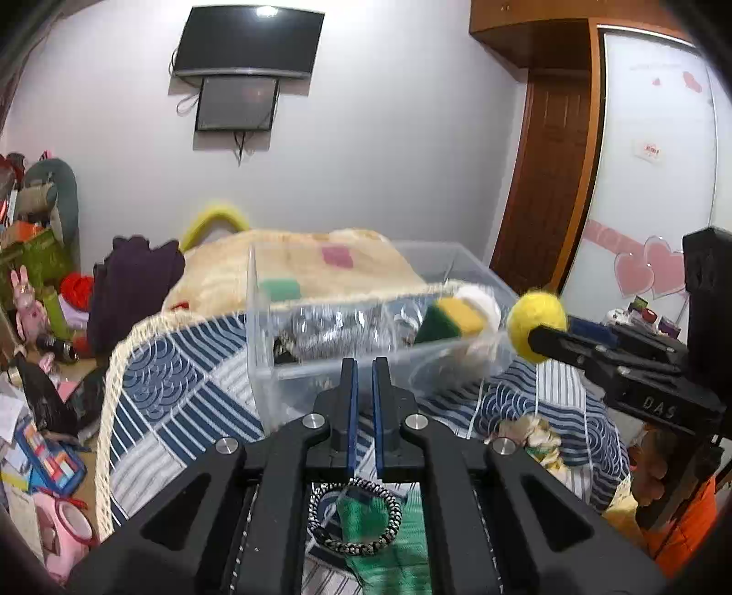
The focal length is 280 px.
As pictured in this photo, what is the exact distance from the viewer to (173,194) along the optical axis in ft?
3.77

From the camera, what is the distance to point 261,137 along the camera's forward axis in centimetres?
122.7

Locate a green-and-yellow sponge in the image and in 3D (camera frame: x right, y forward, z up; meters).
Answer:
[450,320], at (0.063, 0.204, -0.018)

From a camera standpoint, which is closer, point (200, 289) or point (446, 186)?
point (200, 289)

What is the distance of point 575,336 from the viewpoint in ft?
0.43

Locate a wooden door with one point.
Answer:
(548,182)

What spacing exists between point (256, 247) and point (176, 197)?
135.3 cm

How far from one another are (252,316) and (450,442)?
153mm

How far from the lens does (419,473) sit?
0.219 ft

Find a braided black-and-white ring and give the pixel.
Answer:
(354, 515)

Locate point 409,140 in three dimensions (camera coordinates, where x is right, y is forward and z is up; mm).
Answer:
(271, 1586, 997)

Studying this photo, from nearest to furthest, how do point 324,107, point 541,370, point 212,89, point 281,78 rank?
point 541,370
point 212,89
point 281,78
point 324,107

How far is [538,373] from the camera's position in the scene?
0.28 m

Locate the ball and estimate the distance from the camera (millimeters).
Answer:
(535, 307), 158 millimeters

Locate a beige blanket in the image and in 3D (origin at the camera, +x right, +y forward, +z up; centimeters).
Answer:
[293, 261], at (-7.7, 28.6, 3.7)

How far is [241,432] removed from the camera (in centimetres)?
18.1

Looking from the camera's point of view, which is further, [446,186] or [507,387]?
[446,186]

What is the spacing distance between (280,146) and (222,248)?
35.44 inches

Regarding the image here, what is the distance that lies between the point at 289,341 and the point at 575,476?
0.30 meters

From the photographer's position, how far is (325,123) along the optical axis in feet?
4.36

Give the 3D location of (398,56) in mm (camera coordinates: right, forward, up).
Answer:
(196, 1253, 1469)

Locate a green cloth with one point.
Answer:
(398, 544)

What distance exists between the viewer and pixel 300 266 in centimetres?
29.2
